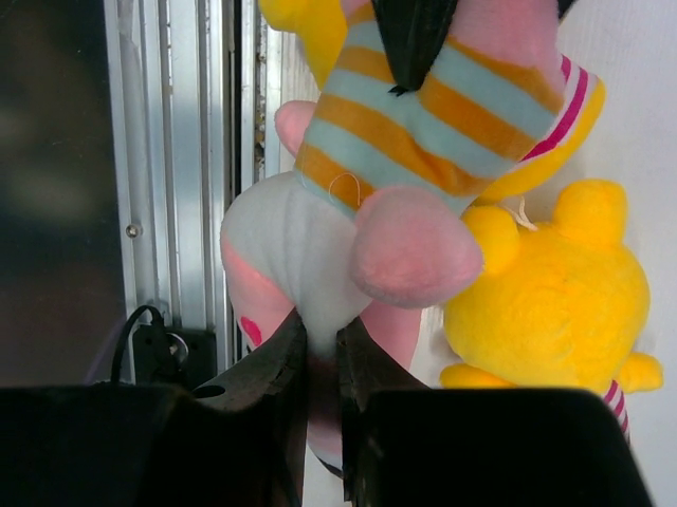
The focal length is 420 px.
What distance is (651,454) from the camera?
320 millimetres

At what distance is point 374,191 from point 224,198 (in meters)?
0.219

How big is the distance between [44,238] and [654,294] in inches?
18.85

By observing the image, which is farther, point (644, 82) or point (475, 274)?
point (644, 82)

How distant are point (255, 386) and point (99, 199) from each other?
0.323 m

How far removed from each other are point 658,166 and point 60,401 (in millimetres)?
343

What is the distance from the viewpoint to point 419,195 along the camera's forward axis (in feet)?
0.382

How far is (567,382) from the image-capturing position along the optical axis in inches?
9.31

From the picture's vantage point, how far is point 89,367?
37.4 centimetres

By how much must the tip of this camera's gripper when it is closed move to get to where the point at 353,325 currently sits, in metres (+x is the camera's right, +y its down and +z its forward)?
(0.009, 0.000, -0.035)

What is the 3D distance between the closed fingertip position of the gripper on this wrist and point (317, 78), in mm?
154

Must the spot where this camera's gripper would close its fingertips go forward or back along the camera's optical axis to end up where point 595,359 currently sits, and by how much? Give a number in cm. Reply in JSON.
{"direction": "forward", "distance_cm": 8.1}

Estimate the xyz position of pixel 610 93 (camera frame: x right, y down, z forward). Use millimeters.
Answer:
(176, -106, 268)

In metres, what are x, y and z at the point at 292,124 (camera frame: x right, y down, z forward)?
(-0.022, -0.060, 0.187)

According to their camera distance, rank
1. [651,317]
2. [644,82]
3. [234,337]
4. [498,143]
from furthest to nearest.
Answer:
[234,337] → [651,317] → [644,82] → [498,143]

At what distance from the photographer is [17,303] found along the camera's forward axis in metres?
0.369

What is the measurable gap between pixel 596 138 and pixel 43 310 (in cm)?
46.1

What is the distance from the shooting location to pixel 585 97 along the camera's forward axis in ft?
0.675

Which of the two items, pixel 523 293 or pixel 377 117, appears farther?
pixel 523 293

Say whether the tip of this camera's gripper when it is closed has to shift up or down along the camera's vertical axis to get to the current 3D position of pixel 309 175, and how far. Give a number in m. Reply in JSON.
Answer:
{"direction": "up", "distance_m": 0.046}

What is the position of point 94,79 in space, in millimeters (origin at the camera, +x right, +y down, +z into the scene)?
(-187, -135, 314)

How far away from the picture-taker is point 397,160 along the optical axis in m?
0.124

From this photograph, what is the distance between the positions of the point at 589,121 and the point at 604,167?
0.287ft

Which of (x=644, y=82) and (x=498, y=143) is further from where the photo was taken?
(x=644, y=82)

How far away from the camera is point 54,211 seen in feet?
1.128

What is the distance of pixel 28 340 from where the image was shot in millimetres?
377

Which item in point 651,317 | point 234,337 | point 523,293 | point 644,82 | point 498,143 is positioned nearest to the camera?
point 498,143
